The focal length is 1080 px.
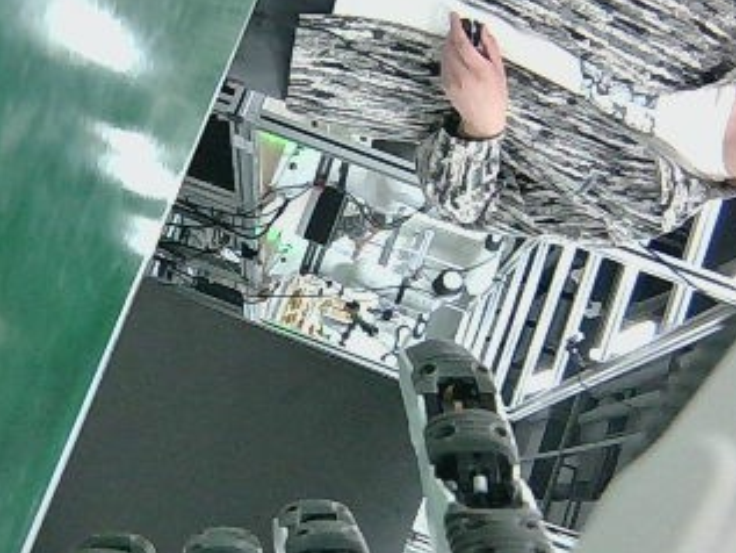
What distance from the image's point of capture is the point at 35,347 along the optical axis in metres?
0.23

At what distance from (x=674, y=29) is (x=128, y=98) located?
1.36 m

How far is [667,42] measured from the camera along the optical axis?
4.859ft

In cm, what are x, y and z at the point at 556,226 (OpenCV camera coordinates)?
(27.9, -7.4, 165.7)

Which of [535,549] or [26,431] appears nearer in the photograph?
[535,549]

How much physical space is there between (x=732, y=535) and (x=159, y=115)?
210 millimetres

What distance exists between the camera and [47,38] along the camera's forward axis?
0.537 feet

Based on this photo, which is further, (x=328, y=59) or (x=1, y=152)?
(x=328, y=59)

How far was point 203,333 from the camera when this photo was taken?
0.61 metres

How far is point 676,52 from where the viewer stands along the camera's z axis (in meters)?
1.49

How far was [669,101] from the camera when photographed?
4.915ft

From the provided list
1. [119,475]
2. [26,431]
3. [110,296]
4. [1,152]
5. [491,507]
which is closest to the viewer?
[1,152]

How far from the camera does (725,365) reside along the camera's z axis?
0.301ft

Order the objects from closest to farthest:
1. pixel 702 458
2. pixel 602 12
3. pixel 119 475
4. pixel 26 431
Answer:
pixel 702 458 < pixel 26 431 < pixel 119 475 < pixel 602 12

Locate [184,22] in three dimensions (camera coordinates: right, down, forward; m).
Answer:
(-0.044, -0.062, 0.259)

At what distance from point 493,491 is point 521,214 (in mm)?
1462

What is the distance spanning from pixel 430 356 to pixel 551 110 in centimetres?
131.9

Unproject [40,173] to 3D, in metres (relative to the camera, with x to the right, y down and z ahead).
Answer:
(-0.058, -0.018, 0.187)

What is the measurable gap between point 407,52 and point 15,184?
1319 mm

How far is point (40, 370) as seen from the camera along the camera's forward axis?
24.0cm

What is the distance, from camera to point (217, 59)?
1.049 feet

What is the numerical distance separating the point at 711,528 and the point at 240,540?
11.4cm

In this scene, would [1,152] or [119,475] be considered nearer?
[1,152]
